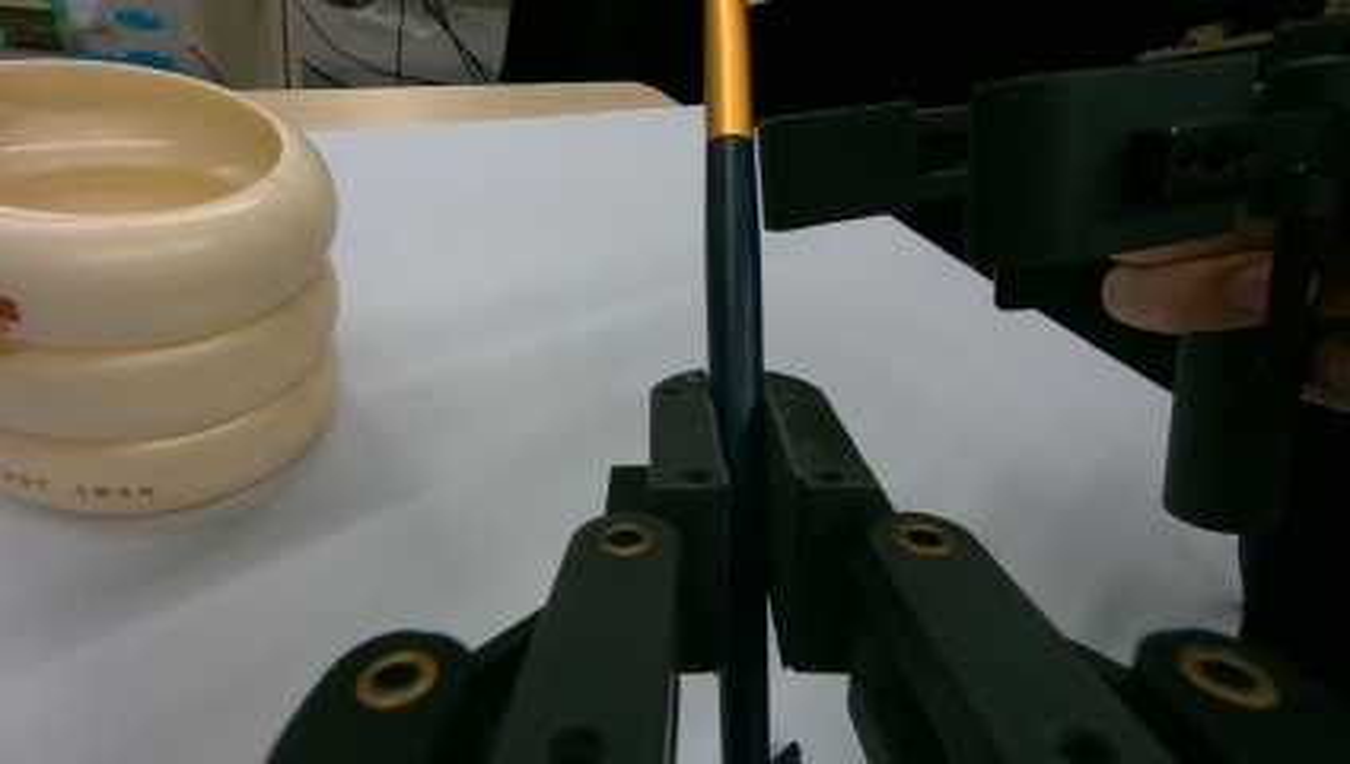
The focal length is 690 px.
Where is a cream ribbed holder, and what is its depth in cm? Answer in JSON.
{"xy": [109, 377], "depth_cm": 16.4}
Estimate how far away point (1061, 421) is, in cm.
39.8
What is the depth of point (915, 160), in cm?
15.7
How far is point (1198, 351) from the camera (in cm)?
18.2
